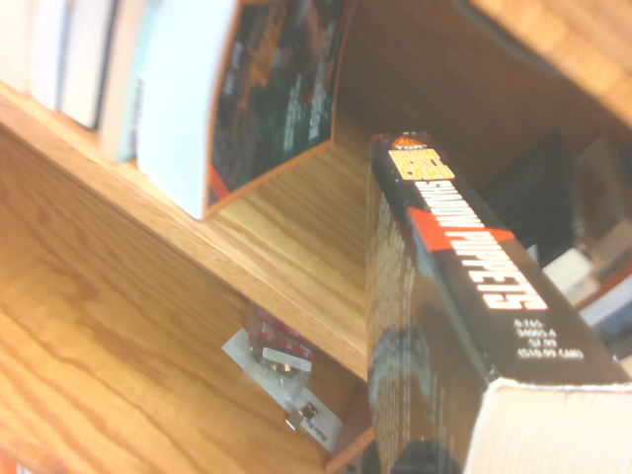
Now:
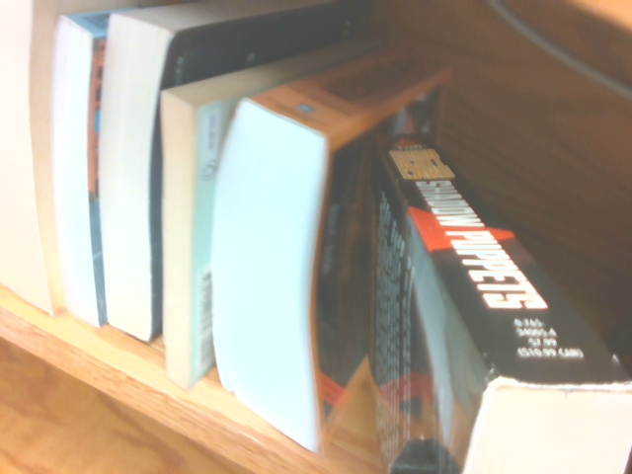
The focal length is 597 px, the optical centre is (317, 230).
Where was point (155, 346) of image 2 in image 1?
[93, 134]
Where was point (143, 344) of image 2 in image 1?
[85, 129]
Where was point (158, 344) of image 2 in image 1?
[95, 133]
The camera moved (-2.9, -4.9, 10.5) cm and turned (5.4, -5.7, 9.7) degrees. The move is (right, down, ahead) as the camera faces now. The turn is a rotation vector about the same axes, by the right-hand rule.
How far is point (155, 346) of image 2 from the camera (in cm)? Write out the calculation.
In image 1: (93, 134)
Lens distortion: small
Corrected for the turn = (93, 134) rotated by (-5.4, 5.7, -9.7) degrees = (152, 225)
Disparity in y = 225 − 346 = -121 px
Pixels from centre = 225 − 230 = -5 px
Depth = (focal length × move down − pixels from centre × move ahead) / disparity = (597 × (-4.9) − (-5) × 10.5) / (-121) = (-2925.3 − (-52.5)) / (-121) = -2872.8 / (-121) = 23.7 cm
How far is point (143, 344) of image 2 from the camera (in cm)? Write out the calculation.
In image 1: (85, 129)
Lens distortion: small
Corrected for the turn = (85, 129) rotated by (-5.4, 5.7, -9.7) degrees = (144, 222)
Disparity in y = 222 − 344 = -122 px
Pixels from centre = 222 − 230 = -8 px
Depth = (focal length × move down − pixels from centre × move ahead) / disparity = (597 × (-4.9) − (-8) × 10.5) / (-122) = (-2925.3 − (-84)) / (-122) = -2841.3 / (-122) = 23.3 cm
